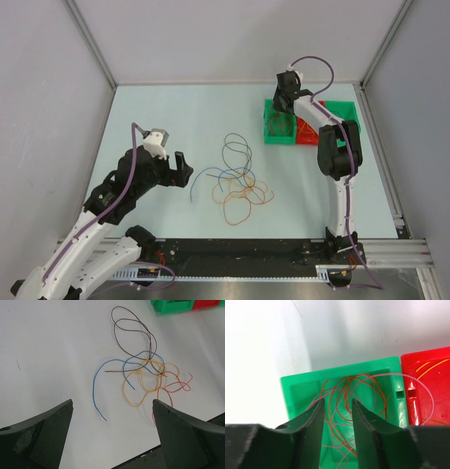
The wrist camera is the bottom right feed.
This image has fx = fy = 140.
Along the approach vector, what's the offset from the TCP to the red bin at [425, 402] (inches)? about 0.8 inches
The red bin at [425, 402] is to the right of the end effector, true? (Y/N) Y
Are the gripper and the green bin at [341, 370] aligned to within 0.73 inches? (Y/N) N
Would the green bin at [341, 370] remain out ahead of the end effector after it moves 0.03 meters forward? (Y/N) N
